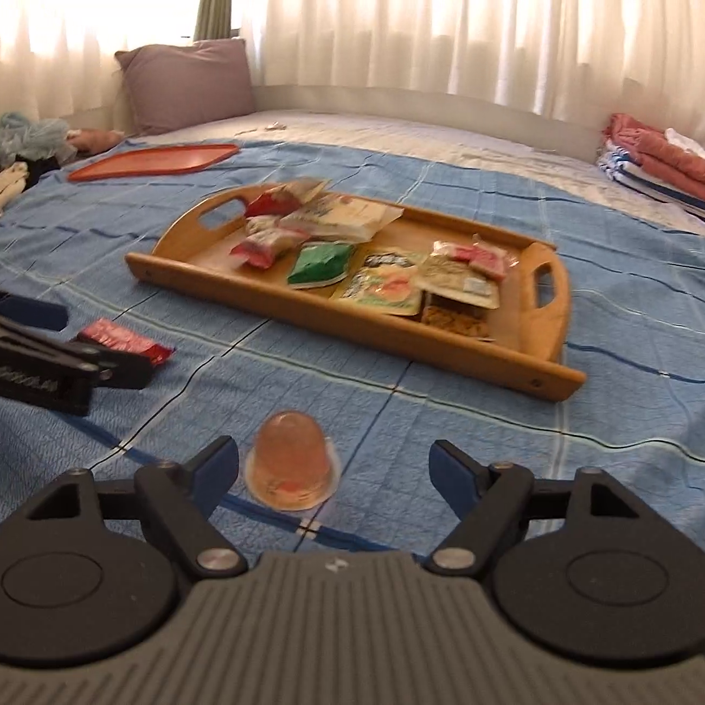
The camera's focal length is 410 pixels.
The real-world width of the jelly cup is close to 1.7 inches.
Seen from the camera, the jelly cup lies at a depth of 6.7 inches.
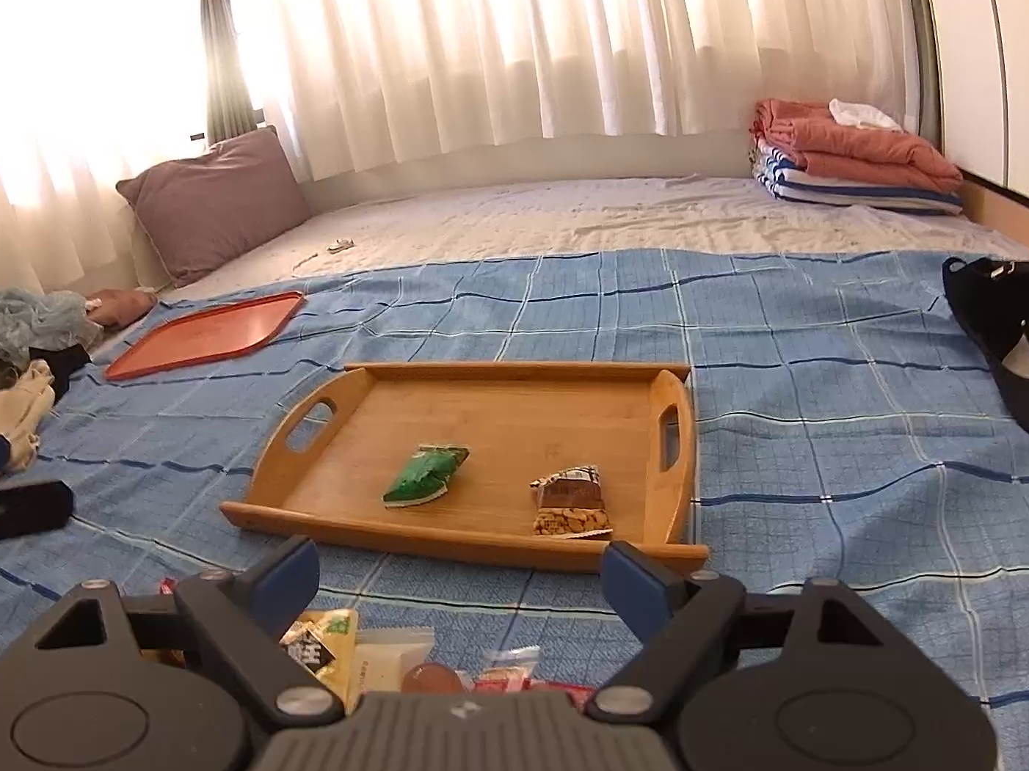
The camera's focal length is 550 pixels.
Seen from the camera, the peanut packet at [572, 502] lies at a depth of 14.8 inches.
